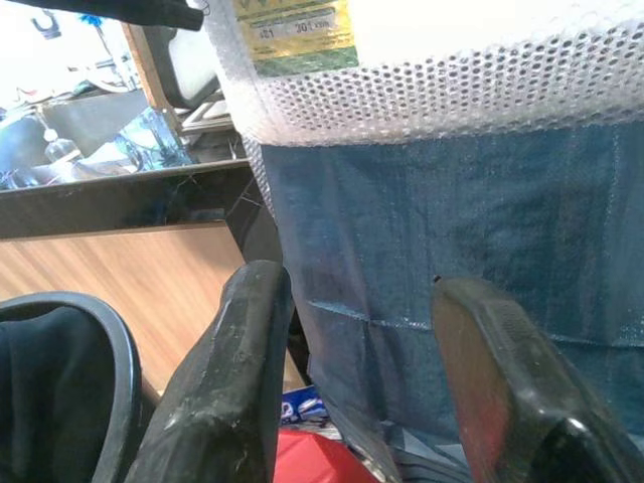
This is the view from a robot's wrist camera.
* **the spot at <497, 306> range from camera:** 7.4 centimetres
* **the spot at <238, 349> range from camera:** 6.3 centimetres
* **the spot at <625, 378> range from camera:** 36.9 centimetres
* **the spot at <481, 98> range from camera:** 27.2 centimetres
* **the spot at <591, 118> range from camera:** 26.8 centimetres
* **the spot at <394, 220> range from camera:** 35.9 centimetres
